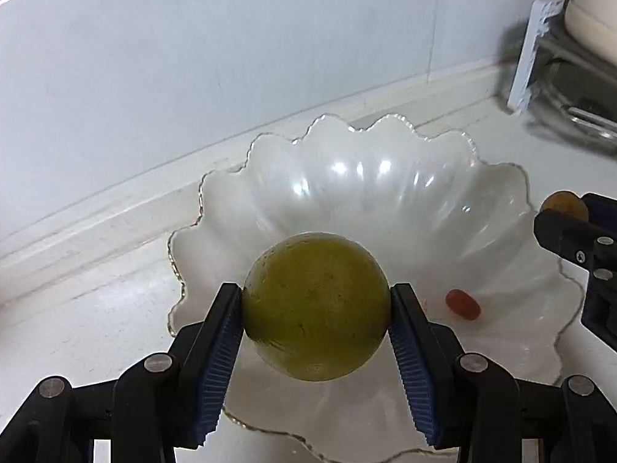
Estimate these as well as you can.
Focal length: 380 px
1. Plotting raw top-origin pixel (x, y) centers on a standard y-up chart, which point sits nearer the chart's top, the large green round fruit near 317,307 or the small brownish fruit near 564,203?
the large green round fruit
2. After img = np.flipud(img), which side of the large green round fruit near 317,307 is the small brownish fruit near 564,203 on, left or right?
right
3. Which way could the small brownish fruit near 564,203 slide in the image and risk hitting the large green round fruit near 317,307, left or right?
left
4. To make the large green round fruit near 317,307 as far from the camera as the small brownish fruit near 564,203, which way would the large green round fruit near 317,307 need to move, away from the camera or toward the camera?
away from the camera
